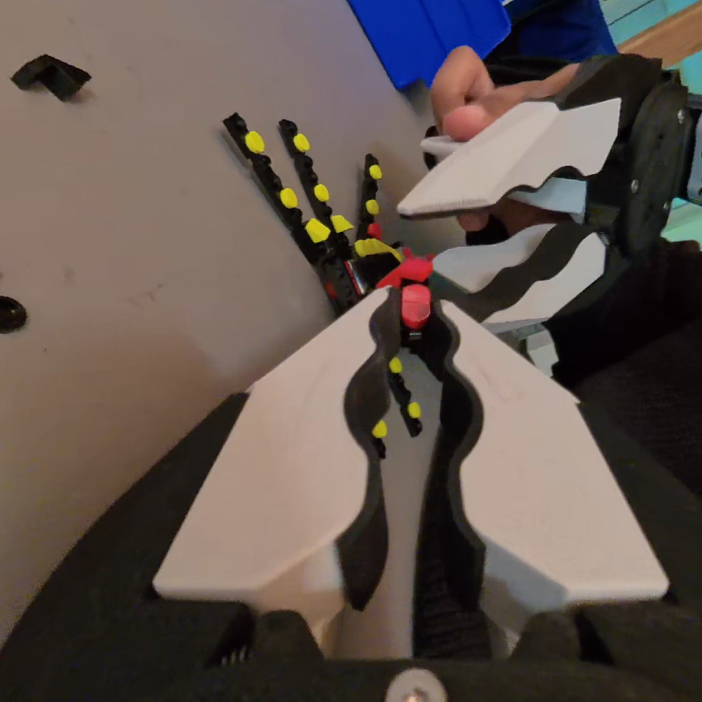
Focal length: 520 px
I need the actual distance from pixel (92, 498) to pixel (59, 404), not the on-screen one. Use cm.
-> 2.3 cm
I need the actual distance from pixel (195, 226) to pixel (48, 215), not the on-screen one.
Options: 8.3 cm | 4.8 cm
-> 4.8 cm
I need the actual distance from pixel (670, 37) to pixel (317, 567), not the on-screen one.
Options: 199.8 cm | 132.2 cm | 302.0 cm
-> 302.0 cm
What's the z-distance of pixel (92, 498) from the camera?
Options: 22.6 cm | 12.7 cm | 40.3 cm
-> 12.7 cm
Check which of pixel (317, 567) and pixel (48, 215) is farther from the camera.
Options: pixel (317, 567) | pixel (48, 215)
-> pixel (48, 215)
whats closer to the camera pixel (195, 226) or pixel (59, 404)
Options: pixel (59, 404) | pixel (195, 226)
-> pixel (59, 404)
